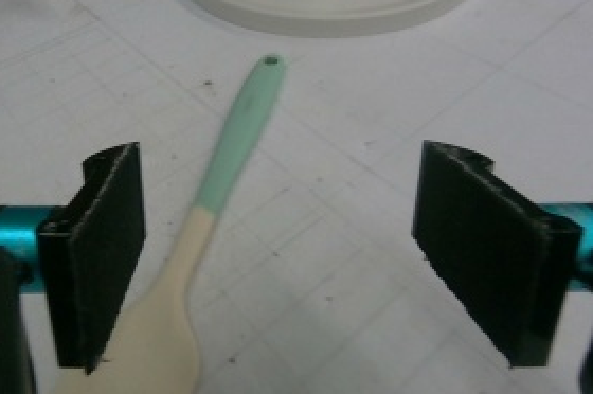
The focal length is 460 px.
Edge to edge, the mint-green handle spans 1.7cm.
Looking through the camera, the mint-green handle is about 22.6cm away.
